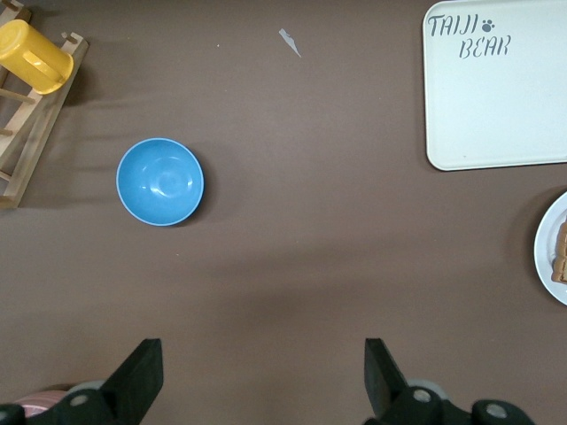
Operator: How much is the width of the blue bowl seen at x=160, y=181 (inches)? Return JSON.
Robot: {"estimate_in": 5.1}
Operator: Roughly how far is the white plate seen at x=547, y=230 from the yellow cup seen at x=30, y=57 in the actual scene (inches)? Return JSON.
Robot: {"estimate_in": 31.7}
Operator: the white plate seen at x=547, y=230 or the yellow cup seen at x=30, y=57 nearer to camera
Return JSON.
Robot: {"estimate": "yellow cup"}
